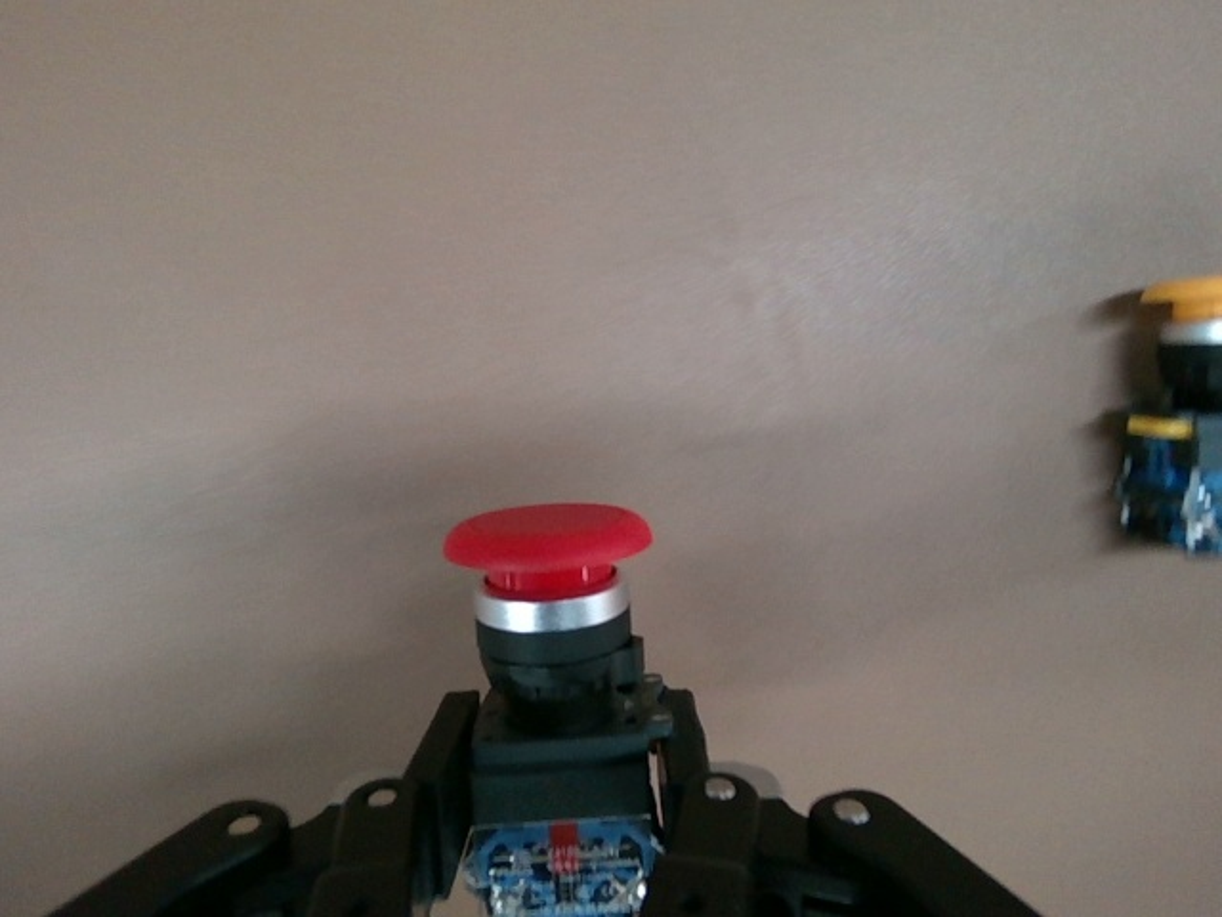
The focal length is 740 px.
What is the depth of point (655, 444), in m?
0.228
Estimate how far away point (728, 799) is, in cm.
11.3
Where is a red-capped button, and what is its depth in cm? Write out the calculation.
Position in the image: (545, 553)
Edge pixels: (446, 557), (648, 546)
Apparent span = √((648 − 446)² + (557 − 546)²) = 202 px
Actual span ≈ 3.7 cm
Depth = focal length × actual span ÷ apparent span = 740 × 3.7 ÷ 202 = 13.6 cm
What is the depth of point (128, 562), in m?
0.229
